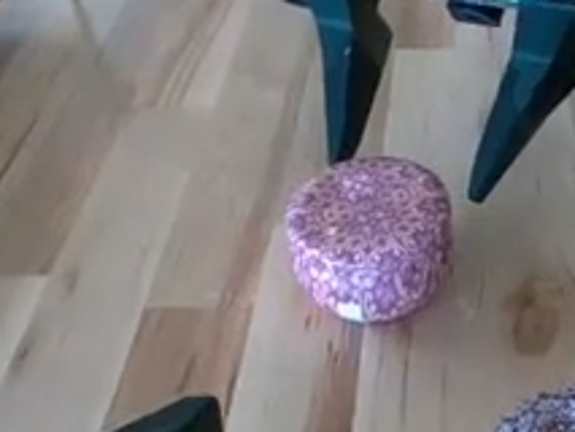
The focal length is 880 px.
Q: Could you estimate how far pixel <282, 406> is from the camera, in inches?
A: approx. 12.4 in
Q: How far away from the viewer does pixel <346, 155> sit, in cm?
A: approx. 36.1 cm
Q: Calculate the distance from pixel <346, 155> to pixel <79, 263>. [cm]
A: approx. 12.2 cm
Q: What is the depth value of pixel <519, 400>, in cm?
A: approx. 29.9 cm
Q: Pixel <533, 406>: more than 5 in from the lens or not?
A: yes
